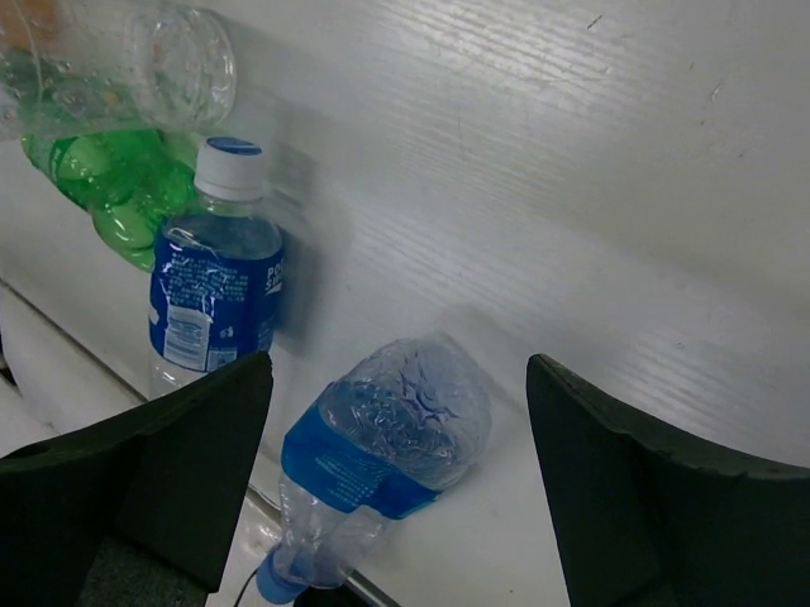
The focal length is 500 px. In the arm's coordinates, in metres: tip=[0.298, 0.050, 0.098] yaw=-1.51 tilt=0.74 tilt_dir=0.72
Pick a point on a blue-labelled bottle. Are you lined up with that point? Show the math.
Blue-labelled bottle: at (215, 291)
Going straight down, the gripper lands at: (499, 291)
Gap right in the picture ~ -0.123 m
Gap up in the picture ~ -0.005 m
Picture right, in the arm's axes = (cos(yaw), sin(yaw)) = (cos(-1.51), sin(-1.51)) = (0.061, -0.998)
Picture up, in the arm's axes = (-sin(yaw), cos(yaw)) = (0.998, 0.061)
Move = gap right * picture right + gap up * picture up = -0.123 * (0.061, -0.998) + (-0.005) * (0.998, 0.061) = (-0.012, 0.122) m
Goal = tip + move = (0.298, 0.050) + (-0.012, 0.122) = (0.286, 0.172) m
Distance to move = sqrt((-0.012)**2 + 0.122**2) = 0.123 m
Lined up (within 0.02 m)? 0.123 >= 0.02, so no
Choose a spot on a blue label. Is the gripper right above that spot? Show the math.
Blue label: at (347, 477)
Going straight down, the gripper lands at: (499, 291)
Gap right in the picture ~ -0.065 m
Gap up in the picture ~ -0.101 m
Picture right, in the arm's axes = (cos(yaw), sin(yaw)) = (cos(-1.51), sin(-1.51)) = (0.061, -0.998)
Picture up, in the arm's axes = (-sin(yaw), cos(yaw)) = (0.998, 0.061)
Move = gap right * picture right + gap up * picture up = -0.065 * (0.061, -0.998) + (-0.101) * (0.998, 0.061) = (-0.105, 0.059) m
Goal = tip + move = (0.298, 0.050) + (-0.105, 0.059) = (0.193, 0.109) m
Distance to move = sqrt((-0.105)**2 + 0.059**2) = 0.120 m
Lined up (within 0.02 m)? 0.120 >= 0.02, so no
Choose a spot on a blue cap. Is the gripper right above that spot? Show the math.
Blue cap: at (271, 582)
Going straight down, the gripper lands at: (499, 291)
Gap right in the picture ~ -0.132 m
Gap up in the picture ~ -0.207 m
Picture right, in the arm's axes = (cos(yaw), sin(yaw)) = (cos(-1.51), sin(-1.51)) = (0.061, -0.998)
Picture up, in the arm's axes = (-sin(yaw), cos(yaw)) = (0.998, 0.061)
Move = gap right * picture right + gap up * picture up = -0.132 * (0.061, -0.998) + (-0.207) * (0.998, 0.061) = (-0.215, 0.119) m
Goal = tip + move = (0.298, 0.050) + (-0.215, 0.119) = (0.083, 0.169) m
Distance to move = sqrt((-0.215)**2 + 0.119**2) = 0.246 m
Lined up (within 0.02 m)? 0.246 >= 0.02, so no
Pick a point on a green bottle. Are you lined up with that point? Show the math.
Green bottle: at (119, 176)
Going straight down, the gripper lands at: (499, 291)
Gap right in the picture ~ -0.191 m
Gap up in the picture ~ 0.048 m
Picture right, in the arm's axes = (cos(yaw), sin(yaw)) = (cos(-1.51), sin(-1.51)) = (0.061, -0.998)
Picture up, in the arm's axes = (-sin(yaw), cos(yaw)) = (0.998, 0.061)
Move = gap right * picture right + gap up * picture up = -0.191 * (0.061, -0.998) + 0.048 * (0.998, 0.061) = (0.036, 0.194) m
Goal = tip + move = (0.298, 0.050) + (0.036, 0.194) = (0.334, 0.244) m
Distance to move = sqrt(0.036**2 + 0.194**2) = 0.197 m
Lined up (within 0.02 m)? 0.197 >= 0.02, so no
